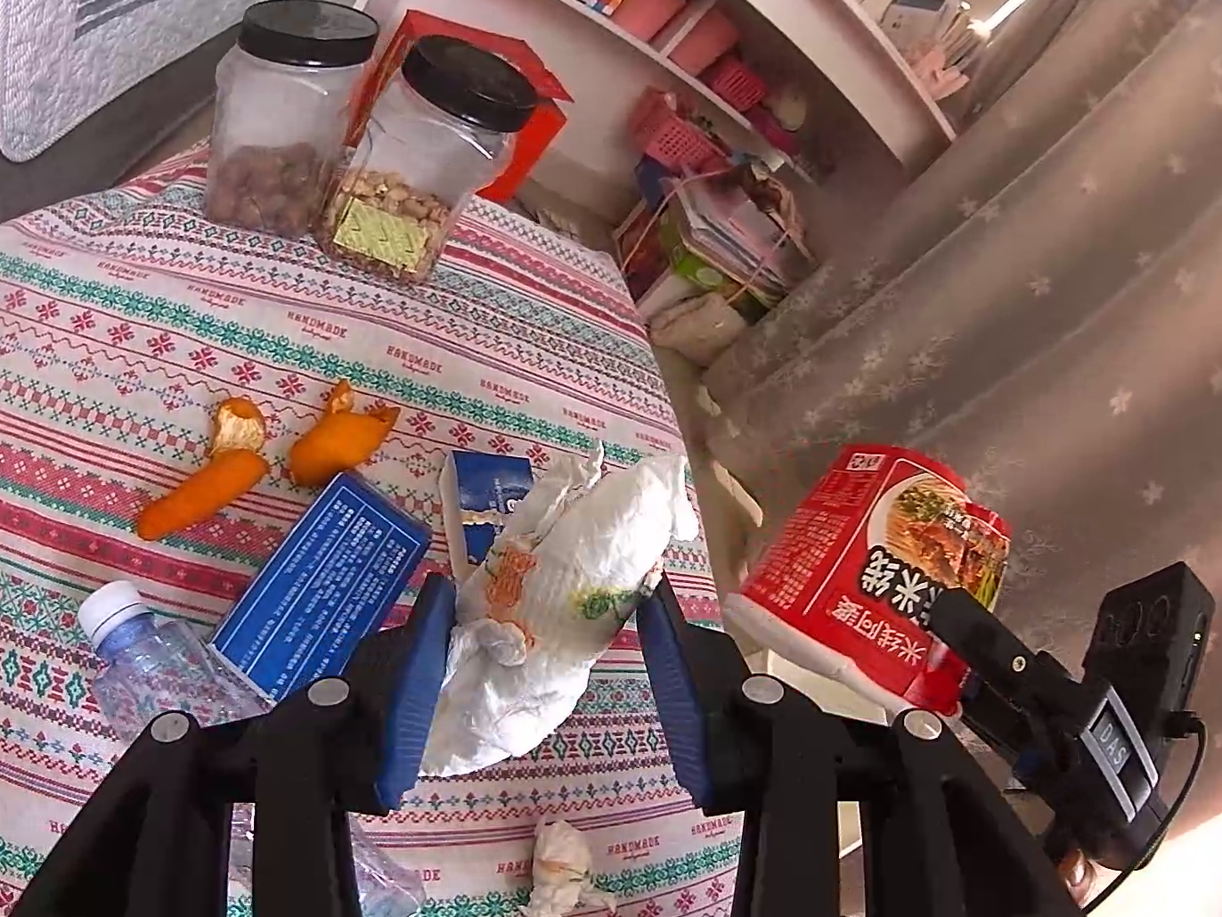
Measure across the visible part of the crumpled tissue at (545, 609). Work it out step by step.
Actual span ≈ 3.2 cm
Opposite edges: (482, 565), (604, 651)
Span in pixels = √((604 − 482)² + (651 − 565)²) = 149 px
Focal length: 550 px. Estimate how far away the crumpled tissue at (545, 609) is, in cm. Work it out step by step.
Depth = focal length × actual span / span in pixels = 550 × 3.2 / 149 = 11.8 cm
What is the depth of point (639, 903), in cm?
24.1
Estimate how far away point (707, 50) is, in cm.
81.7
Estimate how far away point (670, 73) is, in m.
0.98
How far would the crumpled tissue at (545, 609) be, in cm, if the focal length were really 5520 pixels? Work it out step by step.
Depth = focal length × actual span / span in pixels = 5520 × 3.2 / 149 = 118.6 cm
